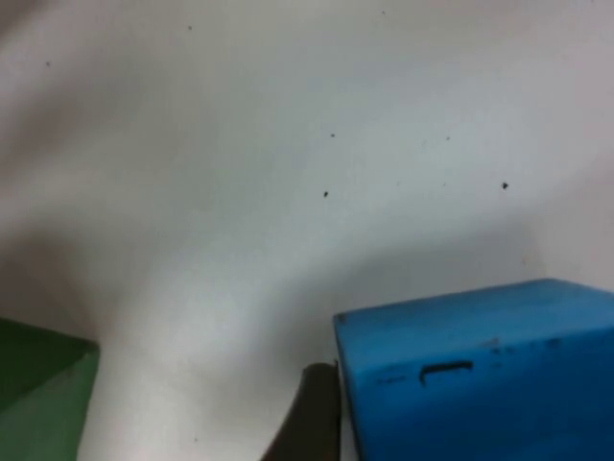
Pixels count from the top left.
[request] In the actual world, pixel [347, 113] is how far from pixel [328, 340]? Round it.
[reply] 0.05 meters.
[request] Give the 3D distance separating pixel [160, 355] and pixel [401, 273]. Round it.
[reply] 0.06 meters.
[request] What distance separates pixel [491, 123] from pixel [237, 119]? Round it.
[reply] 0.06 meters.
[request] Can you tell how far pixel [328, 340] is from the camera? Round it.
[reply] 0.14 meters.
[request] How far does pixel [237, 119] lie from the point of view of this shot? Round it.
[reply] 0.14 meters.
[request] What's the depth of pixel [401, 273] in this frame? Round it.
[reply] 0.14 meters.
